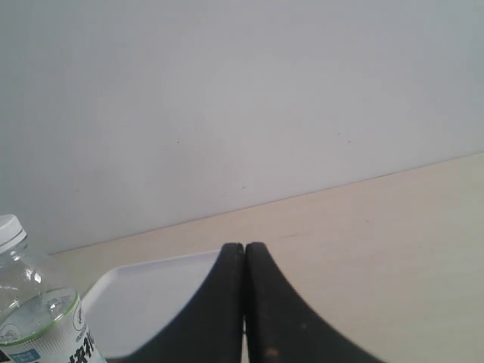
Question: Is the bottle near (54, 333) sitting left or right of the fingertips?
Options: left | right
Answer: left

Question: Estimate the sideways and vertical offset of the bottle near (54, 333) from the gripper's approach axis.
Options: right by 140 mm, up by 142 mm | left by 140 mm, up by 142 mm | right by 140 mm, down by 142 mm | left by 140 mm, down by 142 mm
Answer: left by 140 mm, down by 142 mm

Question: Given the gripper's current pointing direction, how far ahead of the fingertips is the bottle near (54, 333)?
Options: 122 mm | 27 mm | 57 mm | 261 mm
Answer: 122 mm

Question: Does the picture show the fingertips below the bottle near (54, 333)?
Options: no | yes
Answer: no

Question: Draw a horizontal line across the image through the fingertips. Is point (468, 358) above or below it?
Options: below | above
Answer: below

